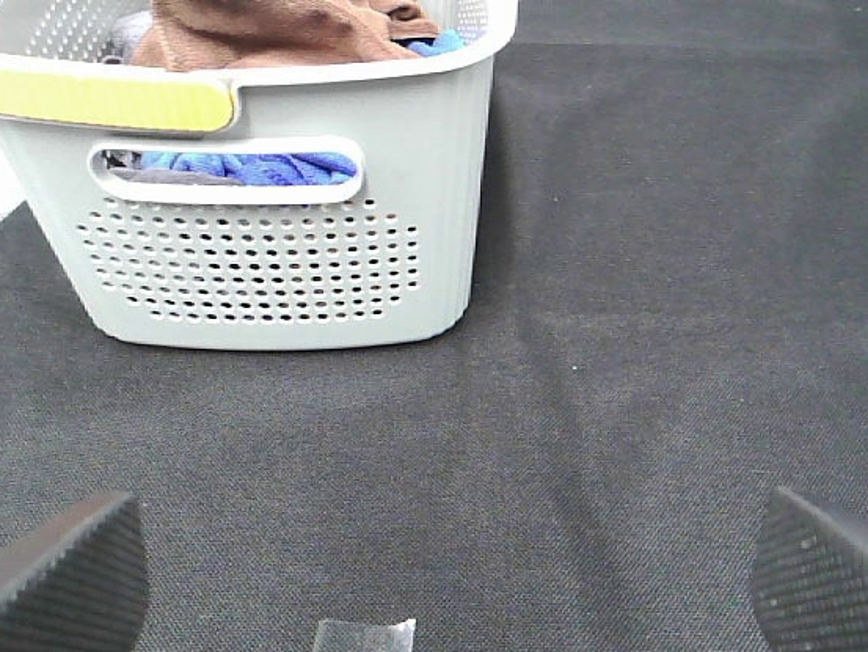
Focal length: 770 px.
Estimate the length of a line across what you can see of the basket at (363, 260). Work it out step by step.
True span: about 21.6 cm
Opposite edges: (18, 175), (479, 175)
Span in pixels = 479 - 18 = 461 px
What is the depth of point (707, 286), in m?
0.516
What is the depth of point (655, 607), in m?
0.373
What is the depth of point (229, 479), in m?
0.417
